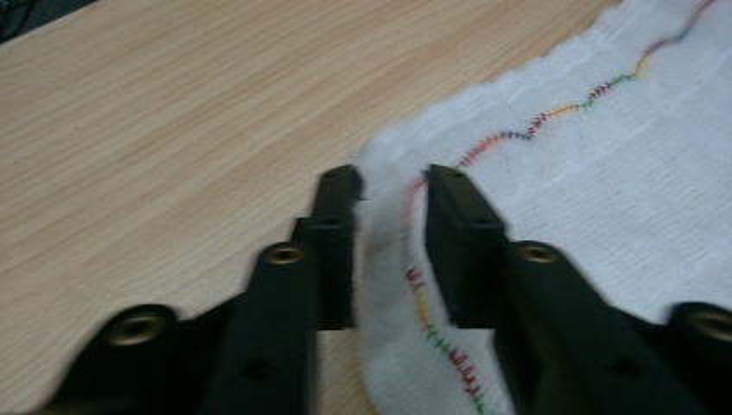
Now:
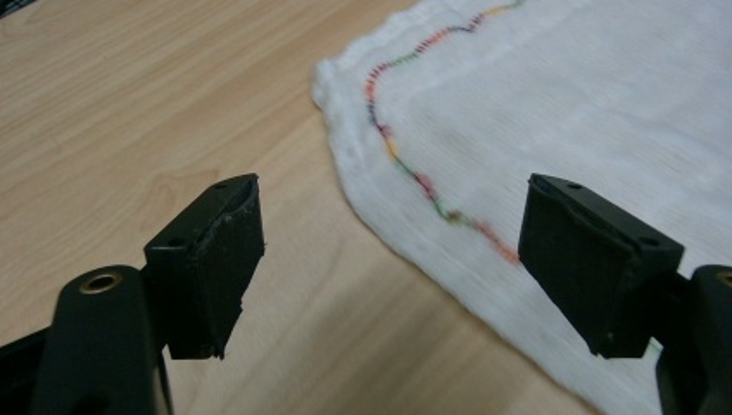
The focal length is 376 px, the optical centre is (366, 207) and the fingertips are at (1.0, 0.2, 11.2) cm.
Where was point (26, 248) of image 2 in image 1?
out of view
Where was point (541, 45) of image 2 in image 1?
[620, 166]
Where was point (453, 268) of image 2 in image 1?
out of view
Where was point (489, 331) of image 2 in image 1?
out of view
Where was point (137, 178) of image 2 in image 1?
[93, 311]
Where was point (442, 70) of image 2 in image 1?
[492, 193]
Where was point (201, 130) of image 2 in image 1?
[181, 245]
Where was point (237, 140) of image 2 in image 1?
[225, 266]
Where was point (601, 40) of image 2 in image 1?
[697, 169]
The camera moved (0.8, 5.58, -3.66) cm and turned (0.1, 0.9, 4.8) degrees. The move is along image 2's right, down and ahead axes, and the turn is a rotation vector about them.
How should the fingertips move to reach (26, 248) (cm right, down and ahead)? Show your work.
Same point in image 1: out of view, so can't triangulate
Depth by eye ≈ 15.1 cm
Right of the camera ≈ -13.8 cm
Down from the camera ≈ 1.6 cm
From the fingertips = (right, down, depth) − fingertips = (-13.8, 1.6, 15.1) − (1.0, 0.2, 11.2) = (-14.8, 1.4, 3.9) cm
Would the fingertips close on that exact spot? no
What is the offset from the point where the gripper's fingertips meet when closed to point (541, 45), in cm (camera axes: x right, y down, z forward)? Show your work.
Same point in image 1: (620, 166)
Lens distortion: small
Without the rotation = (620, 166) rotated by (-0.1, -0.9, -4.8) degrees = (607, 146)
Parallax in y = 146 − 45 = 101 px
Pixels from centre = 146 − 207 = -61 px
Depth = (focal length × move down − pixels from centre × move ahead) / parallax = (376 × 5.58 − (-61) × (-3.66)) / 101 = (2098.08 − 223.26) / 101 = 1874.82 / 101 = 18.6 cm
Right of the camera = (x − centre x) × depth / focal length = (541 − 366) × 18.6 / 376 = 8.7 cm
Down from the camera = (y − centre y) × depth / focal length = (45 − 207) × 18.6 / 376 = -8.0 cm
From the fingertips = (right, down, depth) − fingertips = (8.7, -8.0, 18.6) − (1.0, 0.2, 11.2) = (7.7, -8.2, 7.4) cm
Would the fingertips close on that exact spot? no
